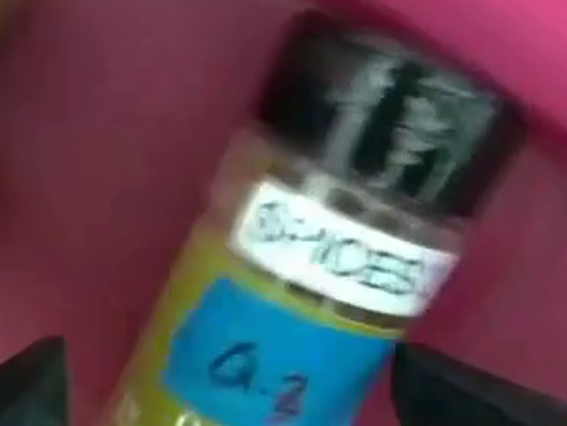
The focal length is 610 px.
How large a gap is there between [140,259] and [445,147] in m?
0.067

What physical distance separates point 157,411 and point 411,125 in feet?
0.205

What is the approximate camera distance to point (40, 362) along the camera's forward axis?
87mm

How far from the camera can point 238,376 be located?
0.323 ft

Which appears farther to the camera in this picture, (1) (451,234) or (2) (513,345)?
(2) (513,345)

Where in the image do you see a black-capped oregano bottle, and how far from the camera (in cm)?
(302, 296), 9.7 cm

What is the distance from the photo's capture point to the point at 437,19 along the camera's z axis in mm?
102

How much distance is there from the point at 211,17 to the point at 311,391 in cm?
7.1

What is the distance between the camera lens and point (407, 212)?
0.098 metres

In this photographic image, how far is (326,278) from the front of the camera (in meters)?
0.097

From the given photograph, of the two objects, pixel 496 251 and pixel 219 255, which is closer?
pixel 219 255

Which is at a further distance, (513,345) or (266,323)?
(513,345)

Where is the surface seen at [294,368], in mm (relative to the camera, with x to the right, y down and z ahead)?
(2, 25, 98)

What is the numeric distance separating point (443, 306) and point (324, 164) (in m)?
0.055

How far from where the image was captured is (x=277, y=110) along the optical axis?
0.332 feet

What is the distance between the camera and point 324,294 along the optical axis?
0.318 ft

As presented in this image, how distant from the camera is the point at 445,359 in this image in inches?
3.97

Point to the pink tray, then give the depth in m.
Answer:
(134, 31), 0.118 m

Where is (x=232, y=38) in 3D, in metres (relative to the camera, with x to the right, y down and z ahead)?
(-0.010, -0.034, 0.121)
